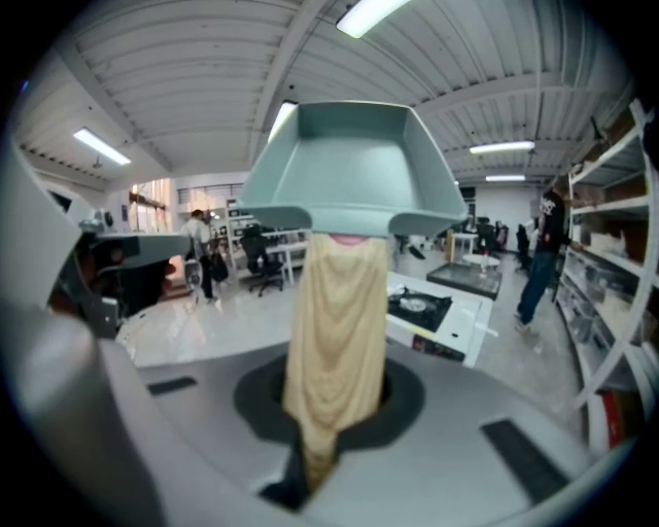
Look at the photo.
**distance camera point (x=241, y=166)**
around 315.5 centimetres

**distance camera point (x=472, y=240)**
around 313.9 centimetres

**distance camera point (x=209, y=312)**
around 205.0 centimetres

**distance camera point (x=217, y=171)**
around 298.6 centimetres

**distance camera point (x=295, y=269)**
around 398.9 centimetres

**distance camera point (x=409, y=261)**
around 404.2 centimetres

